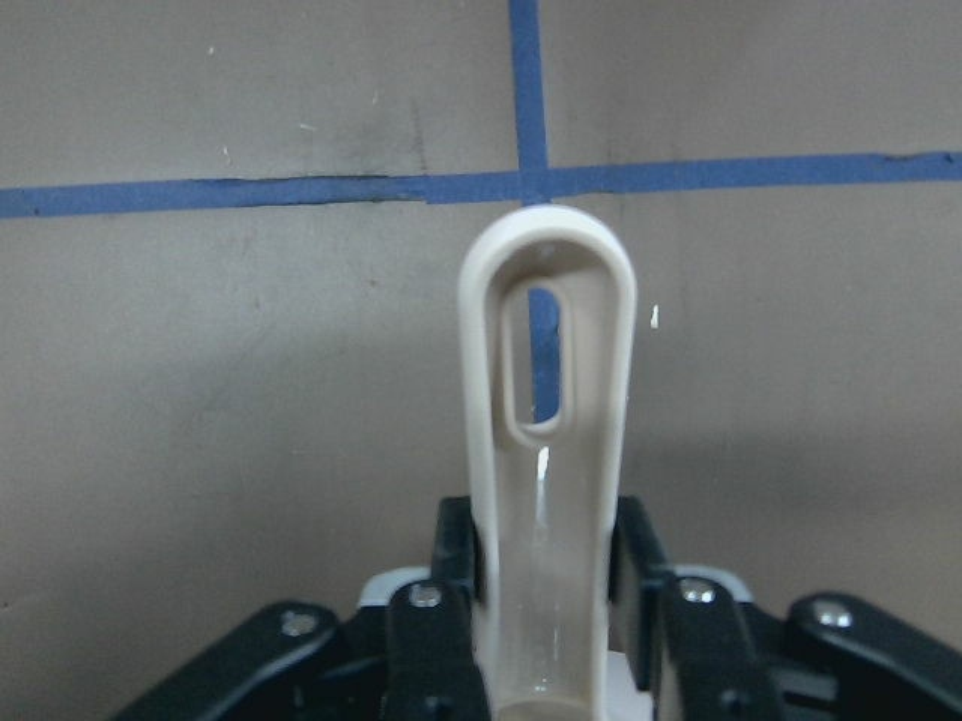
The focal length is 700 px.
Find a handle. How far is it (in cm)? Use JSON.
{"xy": [543, 476], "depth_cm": 15.4}
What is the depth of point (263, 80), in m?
0.239
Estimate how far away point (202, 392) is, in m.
0.242
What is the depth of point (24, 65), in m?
0.237
